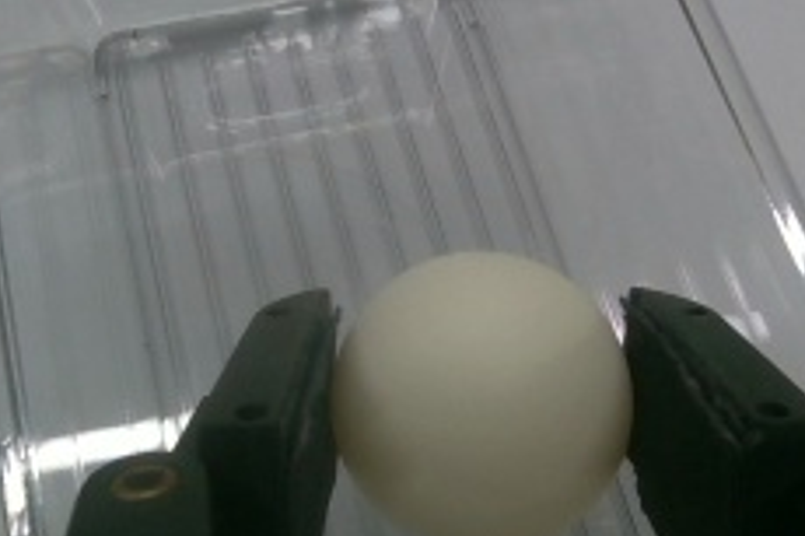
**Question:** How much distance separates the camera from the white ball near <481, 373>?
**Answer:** approx. 8.6 centimeters

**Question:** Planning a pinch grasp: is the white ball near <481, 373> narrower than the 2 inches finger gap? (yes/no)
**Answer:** yes

